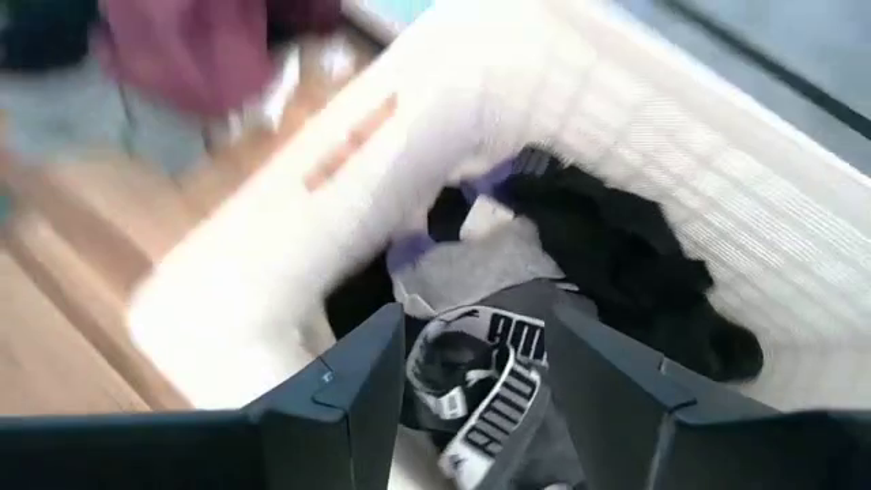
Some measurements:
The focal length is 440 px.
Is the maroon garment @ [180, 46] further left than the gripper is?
yes
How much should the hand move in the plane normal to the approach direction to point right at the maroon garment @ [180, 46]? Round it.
9 in left and 3 in up
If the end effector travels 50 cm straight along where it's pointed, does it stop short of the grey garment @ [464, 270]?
no
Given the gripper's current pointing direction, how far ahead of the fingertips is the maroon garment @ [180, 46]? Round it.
~13 in
